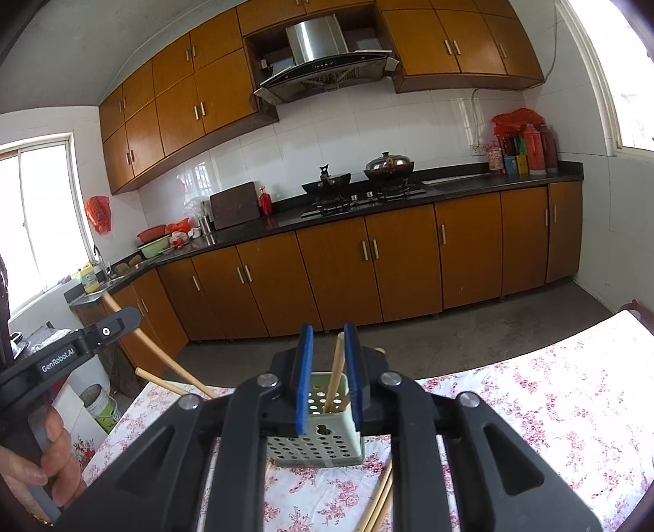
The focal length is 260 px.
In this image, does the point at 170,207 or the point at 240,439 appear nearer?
the point at 240,439

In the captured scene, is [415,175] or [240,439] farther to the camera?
[415,175]

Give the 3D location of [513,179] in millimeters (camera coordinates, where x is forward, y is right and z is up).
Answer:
(1184, 1113, 521)

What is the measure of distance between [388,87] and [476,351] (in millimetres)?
1752

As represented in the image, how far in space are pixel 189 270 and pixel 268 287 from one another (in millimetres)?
567

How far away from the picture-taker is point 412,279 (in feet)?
4.469

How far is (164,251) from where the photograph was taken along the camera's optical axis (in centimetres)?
184.4

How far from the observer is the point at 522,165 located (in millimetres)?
1279

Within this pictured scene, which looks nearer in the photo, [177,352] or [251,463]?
[251,463]

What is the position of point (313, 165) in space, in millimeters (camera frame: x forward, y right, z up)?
(1726, -95, 712)

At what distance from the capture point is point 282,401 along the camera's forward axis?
75mm

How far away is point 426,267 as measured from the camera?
132.5 centimetres

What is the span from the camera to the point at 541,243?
1.148m

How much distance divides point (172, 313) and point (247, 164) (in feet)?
4.131

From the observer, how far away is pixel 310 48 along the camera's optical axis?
116.2cm

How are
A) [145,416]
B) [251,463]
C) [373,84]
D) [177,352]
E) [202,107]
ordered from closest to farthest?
[251,463]
[145,416]
[202,107]
[373,84]
[177,352]

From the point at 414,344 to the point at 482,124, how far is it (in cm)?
161.0

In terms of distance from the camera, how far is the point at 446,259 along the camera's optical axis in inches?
50.81

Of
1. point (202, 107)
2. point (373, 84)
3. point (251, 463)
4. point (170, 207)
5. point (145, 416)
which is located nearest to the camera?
point (251, 463)

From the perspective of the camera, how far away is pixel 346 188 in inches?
59.59

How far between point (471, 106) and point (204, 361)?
8.745 feet

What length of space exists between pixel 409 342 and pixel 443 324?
249mm

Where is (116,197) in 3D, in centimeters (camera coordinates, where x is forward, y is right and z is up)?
(170.3, -191.6, 62.9)
